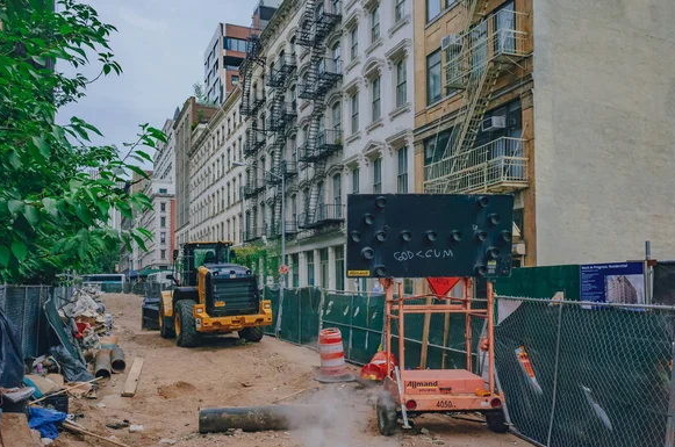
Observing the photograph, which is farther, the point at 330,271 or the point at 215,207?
the point at 215,207

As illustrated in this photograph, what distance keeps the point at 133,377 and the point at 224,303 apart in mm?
4612

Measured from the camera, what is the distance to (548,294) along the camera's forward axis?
611 inches

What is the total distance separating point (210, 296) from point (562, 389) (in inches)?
450

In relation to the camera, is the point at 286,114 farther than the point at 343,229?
Yes

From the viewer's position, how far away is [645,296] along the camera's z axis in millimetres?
12052

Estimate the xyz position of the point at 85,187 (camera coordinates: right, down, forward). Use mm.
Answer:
(-1707, -244, 4230)

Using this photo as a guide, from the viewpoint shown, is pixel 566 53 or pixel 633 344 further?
pixel 566 53

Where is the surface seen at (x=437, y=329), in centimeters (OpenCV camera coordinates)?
(173, 183, 1088)

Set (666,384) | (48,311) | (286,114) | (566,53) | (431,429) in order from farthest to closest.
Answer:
(286,114), (566,53), (48,311), (431,429), (666,384)

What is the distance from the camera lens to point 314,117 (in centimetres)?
3566

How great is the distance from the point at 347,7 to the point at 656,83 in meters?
16.1

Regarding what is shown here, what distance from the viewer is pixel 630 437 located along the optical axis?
6.34 m

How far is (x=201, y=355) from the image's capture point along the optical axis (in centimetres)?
1649

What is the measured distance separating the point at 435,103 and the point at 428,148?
176 cm

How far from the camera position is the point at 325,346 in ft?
39.0

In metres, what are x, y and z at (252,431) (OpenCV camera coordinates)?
(-1.15, 2.82, 8.50)

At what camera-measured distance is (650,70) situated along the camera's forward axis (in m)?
20.8

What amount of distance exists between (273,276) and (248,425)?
33.2 meters

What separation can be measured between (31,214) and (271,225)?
39173 mm

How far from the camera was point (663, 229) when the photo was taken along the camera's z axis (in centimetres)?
2038

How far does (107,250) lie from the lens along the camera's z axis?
497 cm

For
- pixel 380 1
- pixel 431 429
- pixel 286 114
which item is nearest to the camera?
pixel 431 429
